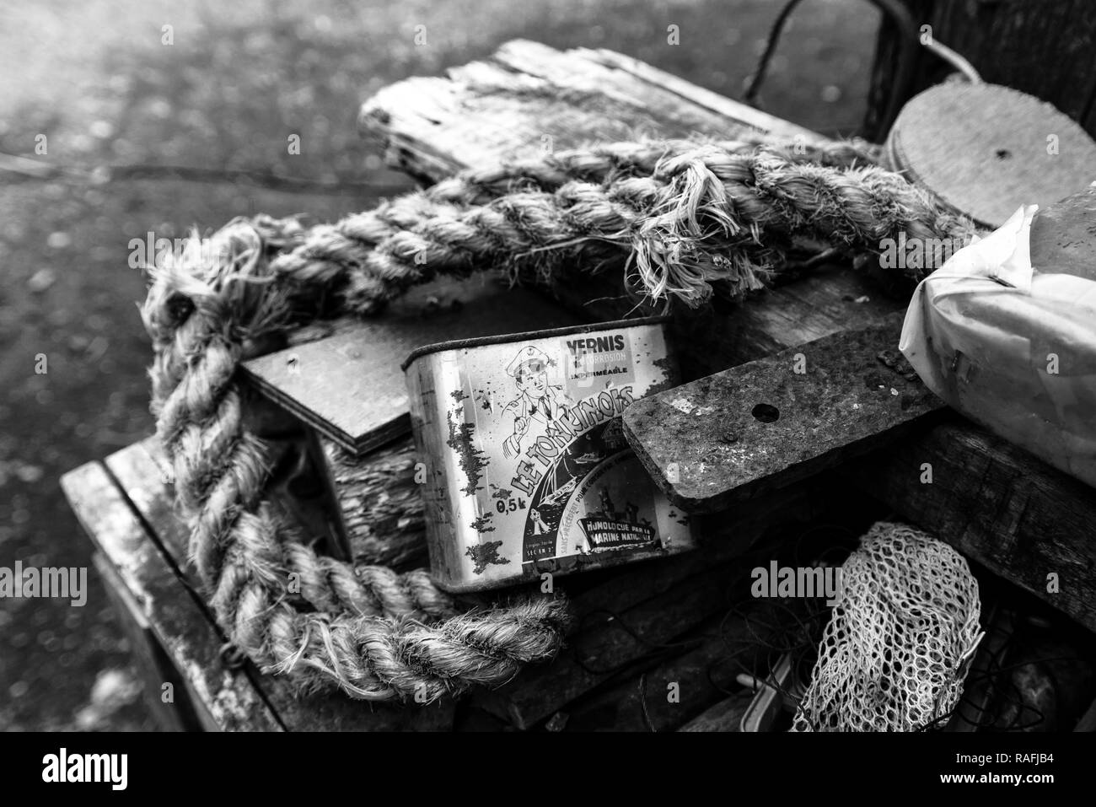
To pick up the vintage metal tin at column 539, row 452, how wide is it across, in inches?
Looks like 4.5 inches.
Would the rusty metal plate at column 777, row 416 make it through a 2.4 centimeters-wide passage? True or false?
False
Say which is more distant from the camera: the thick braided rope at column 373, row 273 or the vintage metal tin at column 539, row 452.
I think the thick braided rope.
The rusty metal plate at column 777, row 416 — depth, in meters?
Its depth is about 0.511 meters.
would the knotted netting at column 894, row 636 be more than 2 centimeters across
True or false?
True
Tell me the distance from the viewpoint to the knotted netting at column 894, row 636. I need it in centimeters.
That's 52.4 centimeters.
